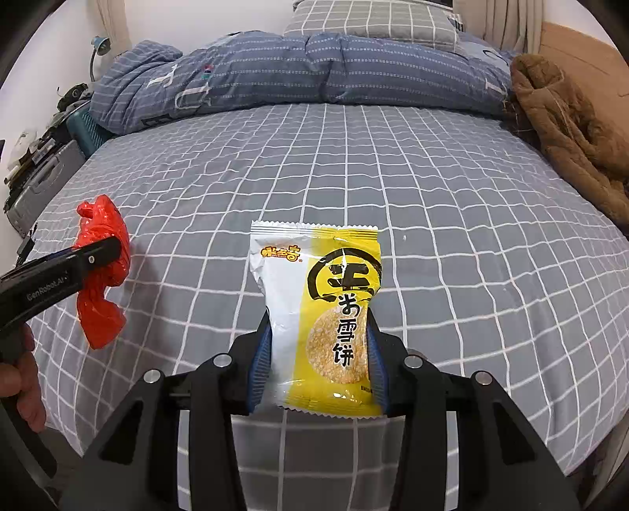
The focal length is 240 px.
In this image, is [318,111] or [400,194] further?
[318,111]

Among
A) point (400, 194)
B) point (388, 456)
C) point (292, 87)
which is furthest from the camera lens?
point (292, 87)

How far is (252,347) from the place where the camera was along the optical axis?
0.083 meters

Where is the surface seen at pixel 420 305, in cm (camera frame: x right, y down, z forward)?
(8.8, 4.3, 19.7)

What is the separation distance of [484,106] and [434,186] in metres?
0.589

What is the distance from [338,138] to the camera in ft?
1.391

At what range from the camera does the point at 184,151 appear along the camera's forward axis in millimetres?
450

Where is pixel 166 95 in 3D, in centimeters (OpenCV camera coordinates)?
(-51.2, -53.8, 55.1)

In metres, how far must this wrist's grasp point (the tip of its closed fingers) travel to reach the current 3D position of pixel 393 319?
0.087

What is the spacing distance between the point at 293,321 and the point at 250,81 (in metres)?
0.689

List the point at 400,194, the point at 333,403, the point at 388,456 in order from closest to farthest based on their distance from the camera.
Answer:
the point at 333,403, the point at 388,456, the point at 400,194

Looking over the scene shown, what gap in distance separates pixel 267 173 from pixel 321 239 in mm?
253

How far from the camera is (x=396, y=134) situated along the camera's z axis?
0.439 meters

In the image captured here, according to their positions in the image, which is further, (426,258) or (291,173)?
(291,173)

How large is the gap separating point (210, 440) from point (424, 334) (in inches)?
7.08

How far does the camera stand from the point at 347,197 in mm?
290

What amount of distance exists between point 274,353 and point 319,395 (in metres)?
0.026

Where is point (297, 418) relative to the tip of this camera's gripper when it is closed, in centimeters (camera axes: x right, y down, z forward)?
(-1.7, 7.5, 1.1)

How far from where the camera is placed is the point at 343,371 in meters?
0.092

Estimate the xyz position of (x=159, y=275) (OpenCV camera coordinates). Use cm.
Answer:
(-18.0, 2.1, 22.8)

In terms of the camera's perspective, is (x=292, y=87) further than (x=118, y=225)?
Yes

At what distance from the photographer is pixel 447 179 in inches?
12.43

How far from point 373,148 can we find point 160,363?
0.431 meters

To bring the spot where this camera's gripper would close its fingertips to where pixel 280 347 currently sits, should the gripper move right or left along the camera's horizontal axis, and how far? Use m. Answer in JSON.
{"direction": "left", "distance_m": 0.019}

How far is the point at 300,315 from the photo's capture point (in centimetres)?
10.6

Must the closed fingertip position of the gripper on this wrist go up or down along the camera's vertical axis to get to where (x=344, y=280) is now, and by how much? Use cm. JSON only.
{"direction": "up", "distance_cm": 2.5}

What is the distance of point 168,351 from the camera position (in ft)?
0.567
